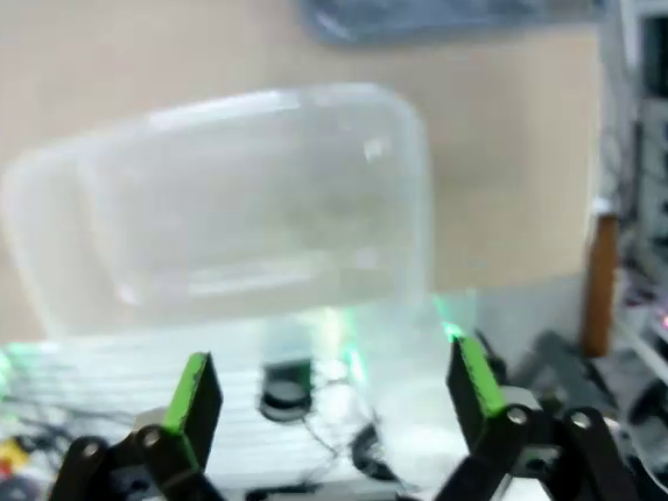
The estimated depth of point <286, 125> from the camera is 36.6 centimetres.
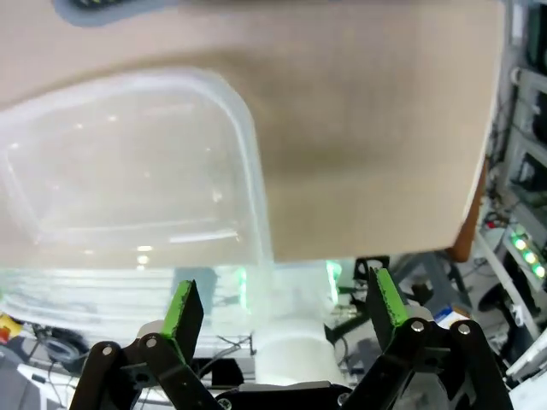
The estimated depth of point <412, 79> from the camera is 22.5 centimetres.
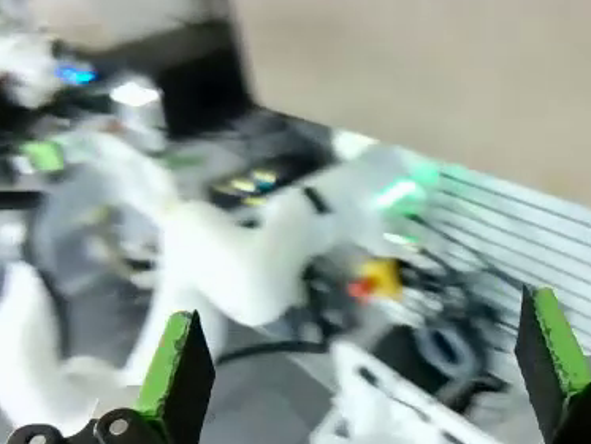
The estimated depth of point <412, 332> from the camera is 107.3 centimetres.
